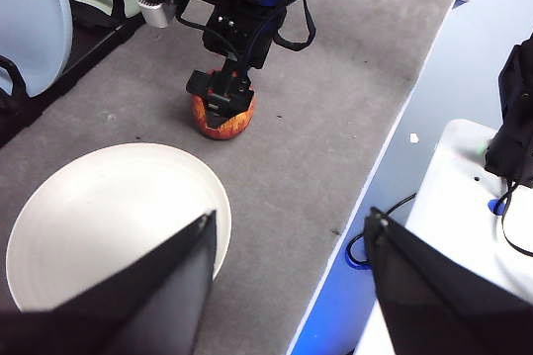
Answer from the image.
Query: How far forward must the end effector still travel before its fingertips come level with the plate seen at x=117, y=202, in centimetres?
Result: 29.1 centimetres.
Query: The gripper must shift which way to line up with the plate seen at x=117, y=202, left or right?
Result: Left.
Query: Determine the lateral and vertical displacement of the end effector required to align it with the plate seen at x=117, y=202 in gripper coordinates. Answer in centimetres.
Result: 17.8 centimetres to the left, then 15.5 centimetres down.
